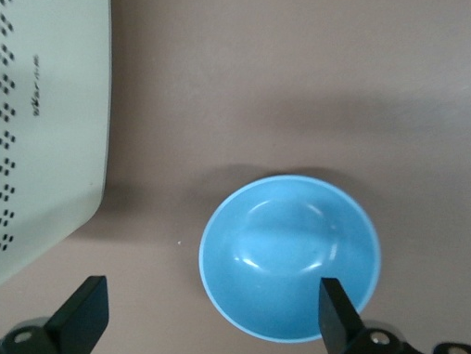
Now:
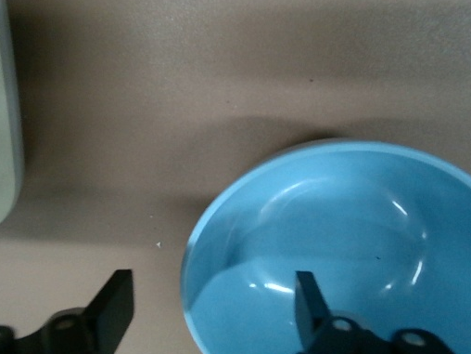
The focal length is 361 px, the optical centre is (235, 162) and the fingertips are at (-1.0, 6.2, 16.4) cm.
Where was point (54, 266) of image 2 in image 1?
[108, 258]
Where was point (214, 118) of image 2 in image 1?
[219, 164]
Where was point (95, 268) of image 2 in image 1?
[136, 259]
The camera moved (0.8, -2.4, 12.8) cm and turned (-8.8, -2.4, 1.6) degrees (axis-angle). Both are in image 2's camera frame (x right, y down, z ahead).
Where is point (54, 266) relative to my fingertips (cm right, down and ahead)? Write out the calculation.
In image 1: (108, 258)
Lens distortion: small
Corrected for the turn = (108, 258) rotated by (8.8, 2.4, -1.6) degrees = (130, 203)
Parallax in x = 130 − 54 = 76 px
Pixels from centre = 130 − 235 = -105 px
Depth = (focal length × move right − pixels from centre × move ahead) ÷ parallax = (361 × 0.8 − (-105) × 12.8) ÷ 76 = (288.8 − (-1344)) ÷ 76 = 1632.8 ÷ 76 = 21.5 cm
Right of the camera ≈ -11.0 cm
Down from the camera ≈ 6.2 cm
From the fingertips = (right, down, depth) − fingertips = (-11.0, 6.2, 21.5) − (-1.0, 6.2, 16.4) = (-10.0, 0.0, 5.1) cm
Between the fingers? no
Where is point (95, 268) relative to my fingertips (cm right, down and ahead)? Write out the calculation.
In image 1: (136, 259)
Lens distortion: small
Corrected for the turn = (136, 259) rotated by (8.8, 2.4, -1.6) degrees = (157, 203)
Parallax in y = 203 − 268 = -65 px
Pixels from centre = 203 − 162 = 41 px
Depth = (focal length × move down − pixels from centre × move ahead) ÷ parallax = (361 × (-2.4) − 41 × 12.8) ÷ (-65) = (-866.4 − 524.8) ÷ (-65) = -1391.2 ÷ (-65) = 21.4 cm
Right of the camera = (x − centre x) × depth ÷ focal length = (95 − 235) × 21.4 ÷ 361 = -8.3 cm
Down from the camera = (y − centre y) × depth ÷ focal length = (268 − 162) × 21.4 ÷ 361 = 6.3 cm
From the fingertips = (right, down, depth) − fingertips = (-8.3, 6.3, 21.4) − (-1.0, 6.2, 16.4) = (-7.3, 0.1, 5.0) cm
Between the fingers? no
